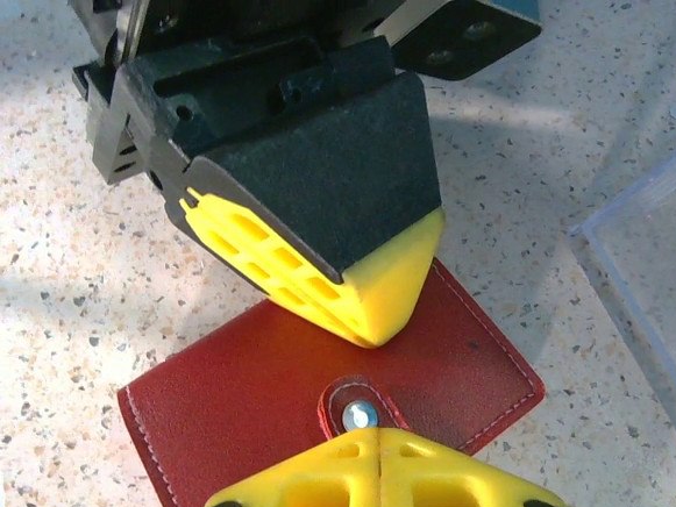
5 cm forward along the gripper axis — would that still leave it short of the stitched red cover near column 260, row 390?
no
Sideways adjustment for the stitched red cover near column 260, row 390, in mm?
Just about 34 mm left.
